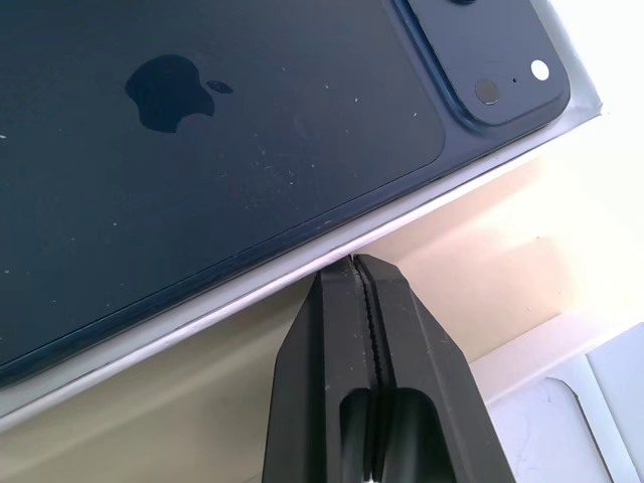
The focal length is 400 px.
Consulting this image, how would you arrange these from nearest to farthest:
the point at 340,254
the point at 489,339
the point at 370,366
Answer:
the point at 370,366 < the point at 340,254 < the point at 489,339

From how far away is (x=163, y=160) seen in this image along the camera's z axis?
0.08 meters

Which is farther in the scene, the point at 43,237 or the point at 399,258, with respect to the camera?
the point at 399,258

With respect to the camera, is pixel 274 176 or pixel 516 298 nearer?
pixel 274 176

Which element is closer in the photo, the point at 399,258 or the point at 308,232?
the point at 308,232

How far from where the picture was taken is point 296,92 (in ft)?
0.29

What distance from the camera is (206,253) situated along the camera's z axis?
0.08 metres

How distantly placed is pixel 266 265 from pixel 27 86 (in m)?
0.06

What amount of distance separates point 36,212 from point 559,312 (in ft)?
0.46

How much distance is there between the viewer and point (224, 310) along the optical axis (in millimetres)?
79

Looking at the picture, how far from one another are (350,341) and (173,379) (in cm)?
5.9

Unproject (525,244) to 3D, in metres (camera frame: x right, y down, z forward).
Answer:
(0.063, 0.001, 0.119)

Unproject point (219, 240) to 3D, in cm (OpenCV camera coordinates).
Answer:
(-1.9, 0.0, 8.0)

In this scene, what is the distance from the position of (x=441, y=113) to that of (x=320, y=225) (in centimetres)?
3.9

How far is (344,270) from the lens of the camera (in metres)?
0.08

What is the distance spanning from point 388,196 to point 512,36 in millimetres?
55

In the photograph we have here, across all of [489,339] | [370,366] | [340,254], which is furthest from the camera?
[489,339]

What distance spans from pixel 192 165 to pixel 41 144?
0.104 feet

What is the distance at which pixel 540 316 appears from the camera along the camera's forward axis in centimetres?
11.8

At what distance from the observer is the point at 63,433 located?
0.315ft

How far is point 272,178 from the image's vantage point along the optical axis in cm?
8.3

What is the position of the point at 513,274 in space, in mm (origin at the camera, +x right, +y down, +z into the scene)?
(58, 10, 117)

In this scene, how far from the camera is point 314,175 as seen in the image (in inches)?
3.30
